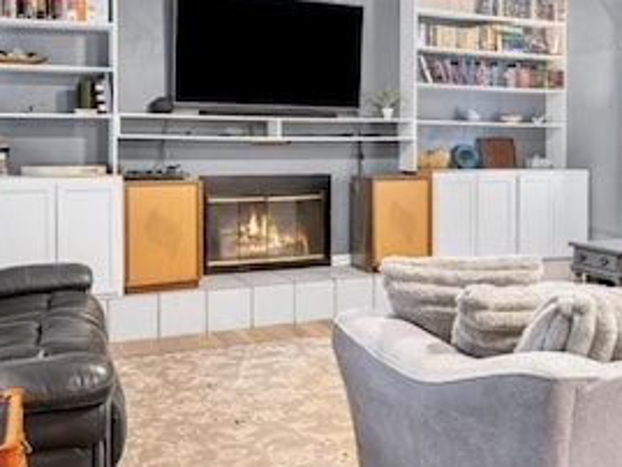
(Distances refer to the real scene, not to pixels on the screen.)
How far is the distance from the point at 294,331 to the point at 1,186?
1.99 m

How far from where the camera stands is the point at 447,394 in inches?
78.9

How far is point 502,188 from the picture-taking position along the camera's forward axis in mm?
6401

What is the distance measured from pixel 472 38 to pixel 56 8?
10.2ft

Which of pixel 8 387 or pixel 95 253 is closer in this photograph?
pixel 8 387

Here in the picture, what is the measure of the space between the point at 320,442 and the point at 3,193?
2.78 metres

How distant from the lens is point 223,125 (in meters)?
6.25

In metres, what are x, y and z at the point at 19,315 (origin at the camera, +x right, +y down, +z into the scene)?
(-1.24, 0.34, 3.94)

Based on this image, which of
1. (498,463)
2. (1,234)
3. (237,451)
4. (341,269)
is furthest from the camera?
(341,269)

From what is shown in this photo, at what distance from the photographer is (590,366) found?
1.73 metres

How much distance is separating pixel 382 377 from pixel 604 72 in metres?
4.95

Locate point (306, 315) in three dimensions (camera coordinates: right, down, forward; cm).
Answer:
(-1, 55, 584)

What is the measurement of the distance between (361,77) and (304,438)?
3.56m

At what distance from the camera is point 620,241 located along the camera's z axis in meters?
5.87

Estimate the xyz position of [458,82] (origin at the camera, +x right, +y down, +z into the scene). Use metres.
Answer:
(1.22, -1.25, 6.61)

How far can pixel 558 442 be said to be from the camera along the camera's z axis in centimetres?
171

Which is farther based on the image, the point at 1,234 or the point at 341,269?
the point at 341,269

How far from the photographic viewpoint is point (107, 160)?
594cm

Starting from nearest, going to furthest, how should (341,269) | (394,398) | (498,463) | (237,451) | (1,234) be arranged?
(498,463), (394,398), (237,451), (1,234), (341,269)

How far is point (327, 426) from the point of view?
3780mm

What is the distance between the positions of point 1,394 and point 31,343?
106 centimetres

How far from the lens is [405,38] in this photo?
254 inches

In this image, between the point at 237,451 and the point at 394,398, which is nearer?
the point at 394,398
